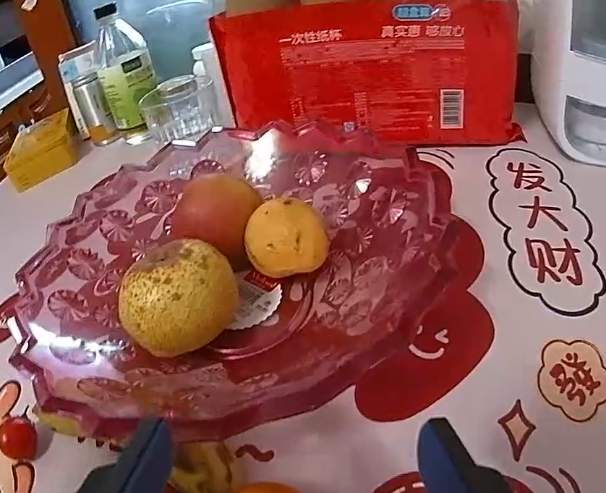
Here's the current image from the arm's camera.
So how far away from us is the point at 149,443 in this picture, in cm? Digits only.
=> 9.6
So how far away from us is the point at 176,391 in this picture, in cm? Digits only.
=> 20.9
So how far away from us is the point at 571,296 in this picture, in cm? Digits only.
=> 25.6
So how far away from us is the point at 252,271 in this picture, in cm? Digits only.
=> 31.3
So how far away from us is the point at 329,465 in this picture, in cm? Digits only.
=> 19.9
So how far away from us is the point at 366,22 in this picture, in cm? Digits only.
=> 35.0
